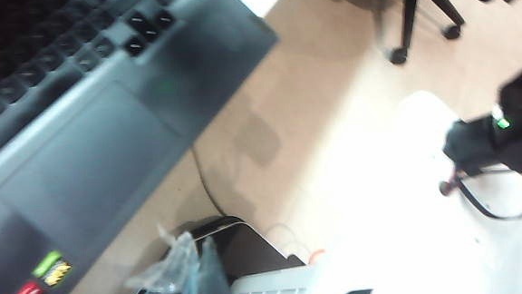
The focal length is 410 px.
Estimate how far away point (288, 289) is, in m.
0.469
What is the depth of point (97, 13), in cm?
36.5
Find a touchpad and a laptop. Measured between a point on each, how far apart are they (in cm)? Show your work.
Touchpad: at (103, 161), depth ≈ 32.5 cm
Laptop: at (93, 53), depth ≈ 35.1 cm
Offset across the image ≈ 8.9 cm
Depth offset = 35.1 - 32.5 = 2.6 cm
Distance = √(offset across the image² + depth offset²) = √(8.9² + 2.6²) = 9.3 cm
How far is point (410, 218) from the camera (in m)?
0.454
